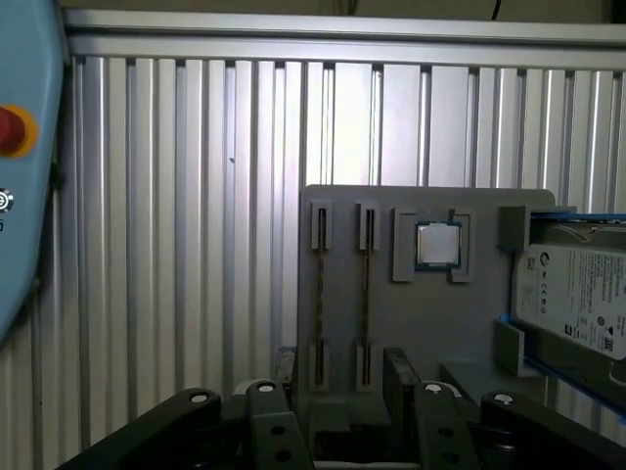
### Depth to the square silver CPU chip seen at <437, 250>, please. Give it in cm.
30.0 cm

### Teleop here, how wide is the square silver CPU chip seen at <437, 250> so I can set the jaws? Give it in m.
0.034 m

